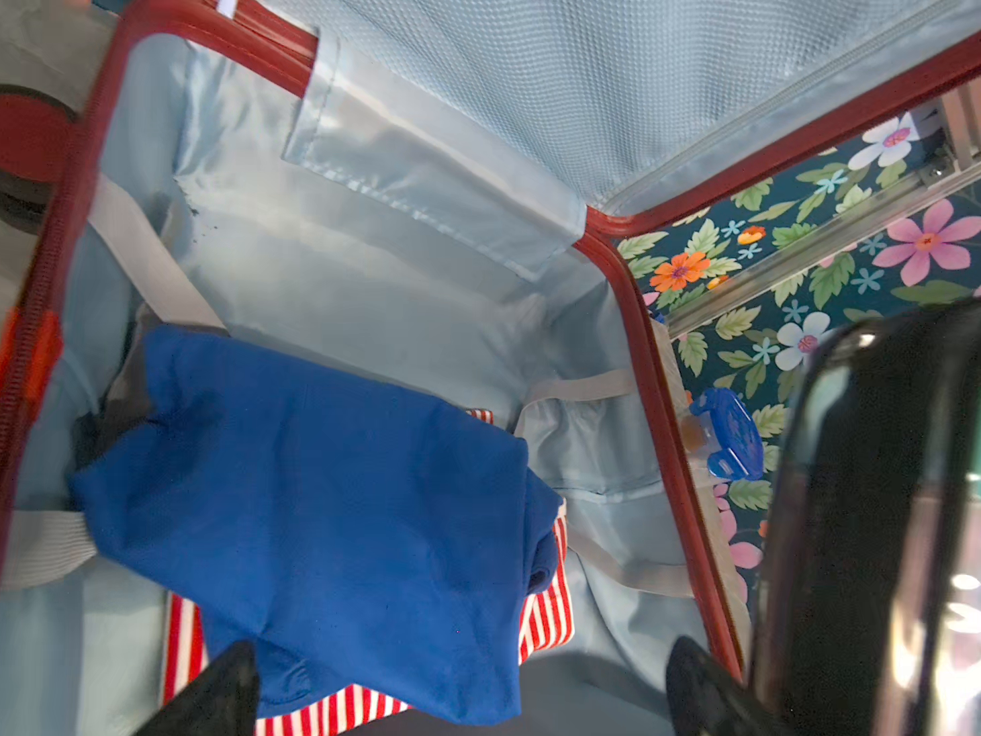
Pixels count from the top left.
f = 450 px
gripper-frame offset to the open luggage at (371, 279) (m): left 0.08, up 0.01, forward 0.33
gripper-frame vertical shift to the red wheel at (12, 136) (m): up 0.10
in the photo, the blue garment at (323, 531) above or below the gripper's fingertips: above
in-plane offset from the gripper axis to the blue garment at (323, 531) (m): left 0.07, down 0.07
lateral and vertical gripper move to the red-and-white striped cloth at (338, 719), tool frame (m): left 0.07, down 0.16
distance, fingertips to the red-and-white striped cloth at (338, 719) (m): 0.20
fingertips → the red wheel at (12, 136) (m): 0.32
